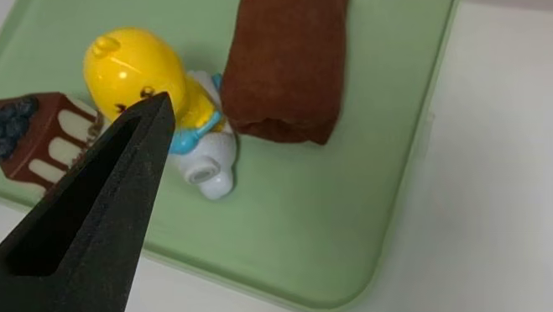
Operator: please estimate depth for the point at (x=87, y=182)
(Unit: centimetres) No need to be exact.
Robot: Approx. 10 cm
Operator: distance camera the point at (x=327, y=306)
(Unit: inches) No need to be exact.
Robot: Approx. 13 in
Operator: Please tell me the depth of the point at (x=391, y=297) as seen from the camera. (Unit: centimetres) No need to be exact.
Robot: Approx. 31 cm
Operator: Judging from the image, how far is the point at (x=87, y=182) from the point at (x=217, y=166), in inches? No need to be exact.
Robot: Approx. 10 in
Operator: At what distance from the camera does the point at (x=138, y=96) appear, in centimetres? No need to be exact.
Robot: Approx. 29 cm
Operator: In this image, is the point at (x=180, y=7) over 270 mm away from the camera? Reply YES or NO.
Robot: YES
